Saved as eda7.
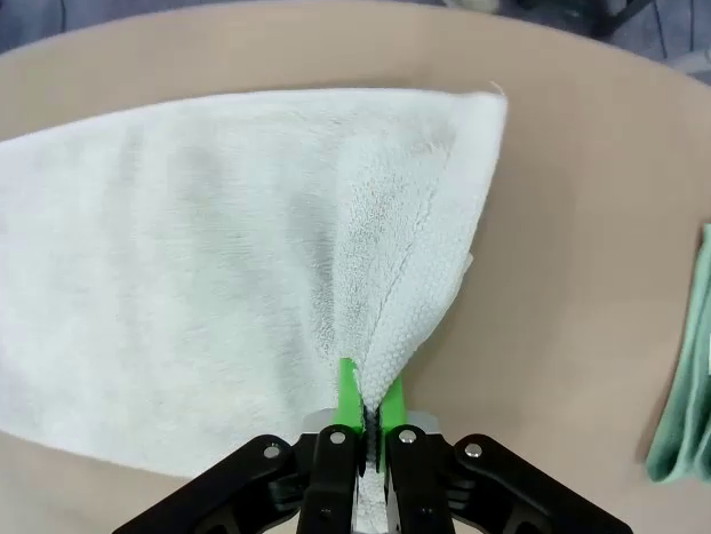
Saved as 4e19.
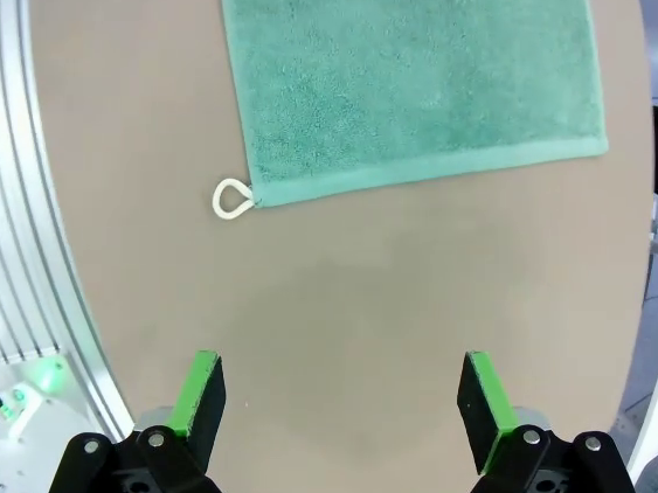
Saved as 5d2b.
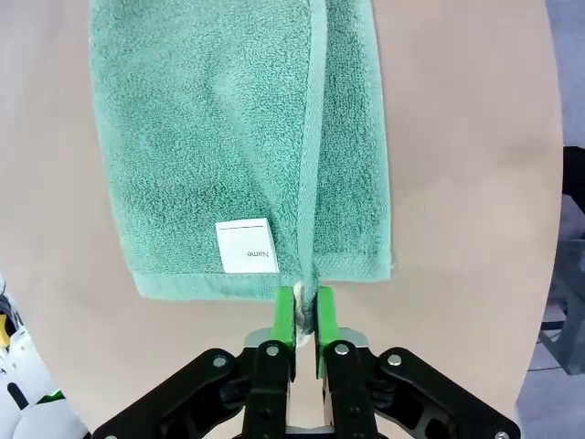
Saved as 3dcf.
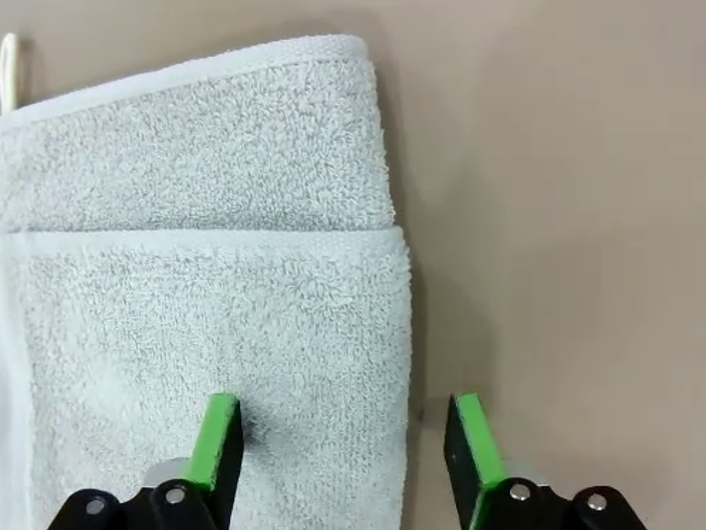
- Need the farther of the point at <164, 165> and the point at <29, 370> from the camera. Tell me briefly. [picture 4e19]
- The point at <29, 370>, it's more distant.
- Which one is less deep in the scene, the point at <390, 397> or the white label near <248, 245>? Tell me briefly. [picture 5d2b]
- The point at <390, 397> is nearer the lens.
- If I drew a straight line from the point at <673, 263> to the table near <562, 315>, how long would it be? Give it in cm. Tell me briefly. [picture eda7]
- Roughly 7.5cm in a straight line.
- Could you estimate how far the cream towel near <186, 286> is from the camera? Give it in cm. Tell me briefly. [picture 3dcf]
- Looks like 15.5cm.
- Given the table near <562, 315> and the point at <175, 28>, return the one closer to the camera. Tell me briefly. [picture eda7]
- The point at <175, 28>, it seems.
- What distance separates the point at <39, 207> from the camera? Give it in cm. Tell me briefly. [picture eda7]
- The point at <39, 207> sits about 18.4cm away.
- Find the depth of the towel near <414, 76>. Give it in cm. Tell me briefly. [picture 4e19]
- Somewhere near 30.5cm.
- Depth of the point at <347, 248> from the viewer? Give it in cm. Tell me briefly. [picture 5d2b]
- I'd say 19.3cm.
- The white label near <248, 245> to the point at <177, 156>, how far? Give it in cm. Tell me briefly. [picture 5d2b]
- roughly 7.1cm
